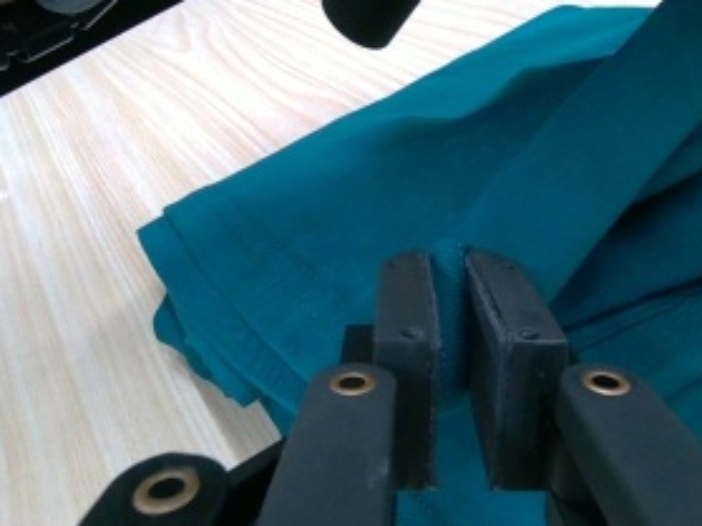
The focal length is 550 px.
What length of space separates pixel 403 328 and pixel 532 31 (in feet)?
0.713

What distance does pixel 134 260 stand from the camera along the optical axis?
244 mm

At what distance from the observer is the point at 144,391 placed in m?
0.196

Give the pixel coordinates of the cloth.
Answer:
[391,184]

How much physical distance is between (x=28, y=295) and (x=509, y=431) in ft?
0.779

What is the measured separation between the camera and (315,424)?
6.2 centimetres

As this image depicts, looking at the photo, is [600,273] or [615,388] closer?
[615,388]

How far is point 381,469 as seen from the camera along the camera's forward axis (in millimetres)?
55

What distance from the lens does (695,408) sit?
131 millimetres

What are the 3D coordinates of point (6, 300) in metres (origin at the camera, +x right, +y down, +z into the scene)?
(-0.151, 0.017, 0.252)

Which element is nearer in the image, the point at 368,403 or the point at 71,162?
the point at 368,403

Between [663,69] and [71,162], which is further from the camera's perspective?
[71,162]

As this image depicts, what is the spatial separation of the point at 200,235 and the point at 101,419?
0.234ft

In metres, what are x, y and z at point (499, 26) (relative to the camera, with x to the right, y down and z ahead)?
(0.079, -0.125, 0.283)

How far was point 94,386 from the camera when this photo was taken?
20.5 cm

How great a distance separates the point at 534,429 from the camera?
7.5 cm

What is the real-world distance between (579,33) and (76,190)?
258 millimetres

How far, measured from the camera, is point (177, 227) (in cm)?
20.9
